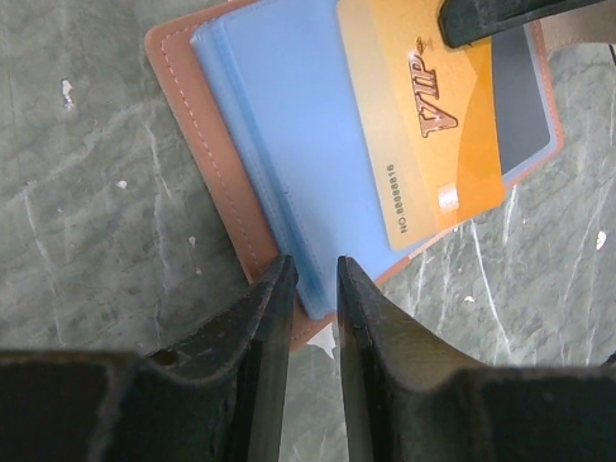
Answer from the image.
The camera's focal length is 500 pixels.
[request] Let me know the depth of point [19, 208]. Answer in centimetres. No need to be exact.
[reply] 12cm
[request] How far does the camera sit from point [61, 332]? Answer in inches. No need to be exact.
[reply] 5in
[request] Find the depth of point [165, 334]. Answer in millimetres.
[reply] 143mm
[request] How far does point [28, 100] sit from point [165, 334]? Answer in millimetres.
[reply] 70mm
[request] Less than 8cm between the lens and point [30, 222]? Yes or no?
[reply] no
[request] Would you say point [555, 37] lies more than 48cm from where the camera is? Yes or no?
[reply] no
